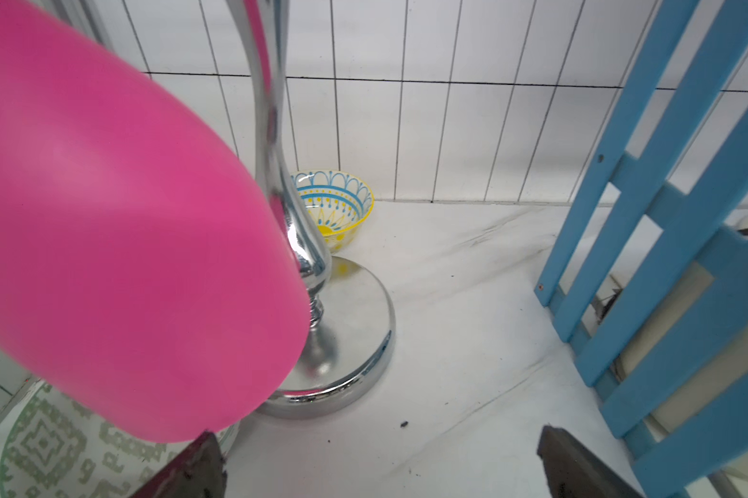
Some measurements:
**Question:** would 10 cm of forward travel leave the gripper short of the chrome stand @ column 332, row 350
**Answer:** Yes.

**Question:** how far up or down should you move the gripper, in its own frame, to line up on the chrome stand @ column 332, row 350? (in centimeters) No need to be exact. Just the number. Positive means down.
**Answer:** 8

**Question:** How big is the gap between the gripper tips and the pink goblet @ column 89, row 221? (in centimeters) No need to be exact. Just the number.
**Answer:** 9

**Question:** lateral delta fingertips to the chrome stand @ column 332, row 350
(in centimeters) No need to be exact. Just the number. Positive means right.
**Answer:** -3

